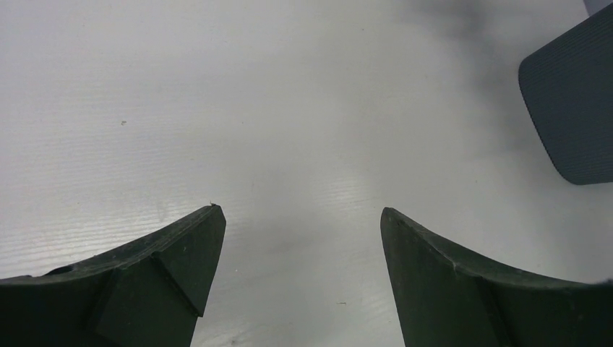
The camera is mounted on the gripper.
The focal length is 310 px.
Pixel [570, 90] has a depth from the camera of 14.8 in.
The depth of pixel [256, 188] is 10.1 in.
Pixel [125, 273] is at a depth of 2.9 in.
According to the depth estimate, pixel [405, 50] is 14.0 in from the camera.
